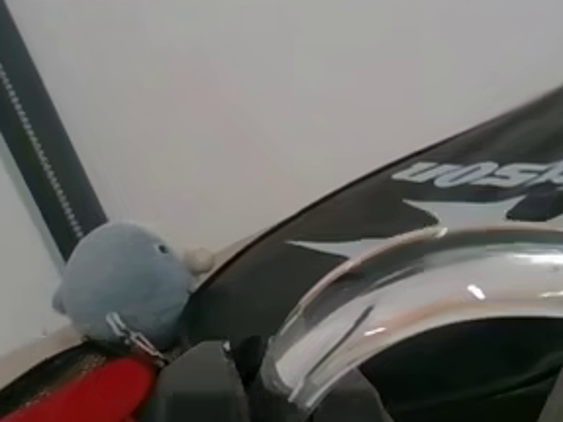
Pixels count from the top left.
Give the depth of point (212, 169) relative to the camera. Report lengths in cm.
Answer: Point (212, 169) sits about 72 cm away.
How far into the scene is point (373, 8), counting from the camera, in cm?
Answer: Point (373, 8) sits about 75 cm away.
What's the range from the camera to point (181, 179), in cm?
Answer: It's 71 cm away.
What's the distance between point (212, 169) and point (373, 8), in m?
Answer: 0.21 m or so.
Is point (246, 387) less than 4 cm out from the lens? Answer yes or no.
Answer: no
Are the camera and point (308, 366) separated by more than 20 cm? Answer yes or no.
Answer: no
